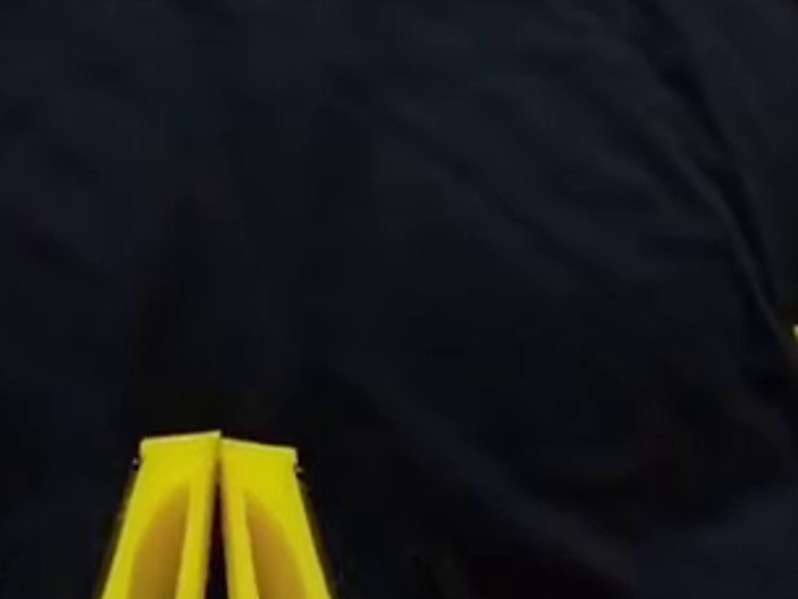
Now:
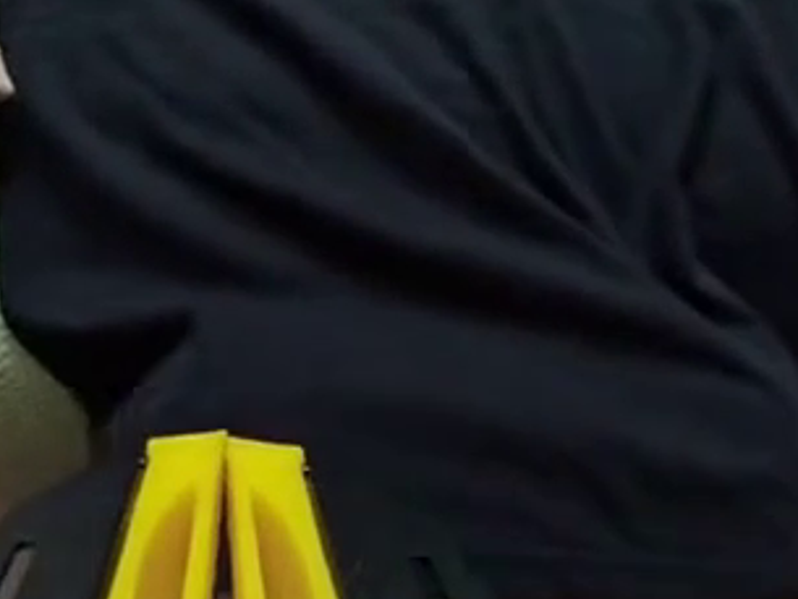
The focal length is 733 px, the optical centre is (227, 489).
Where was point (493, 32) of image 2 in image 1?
[657, 94]
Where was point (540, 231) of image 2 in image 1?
[776, 431]
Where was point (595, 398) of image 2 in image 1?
out of view
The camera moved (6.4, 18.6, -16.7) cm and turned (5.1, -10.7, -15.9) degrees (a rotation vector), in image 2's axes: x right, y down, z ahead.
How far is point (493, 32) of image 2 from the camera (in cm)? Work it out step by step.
In image 1: (657, 94)
Lens distortion: too large to triangulate
Depth ≈ 34.7 cm
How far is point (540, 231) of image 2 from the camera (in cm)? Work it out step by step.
In image 1: (776, 431)
Lens distortion: too large to triangulate
Depth ≈ 34.1 cm
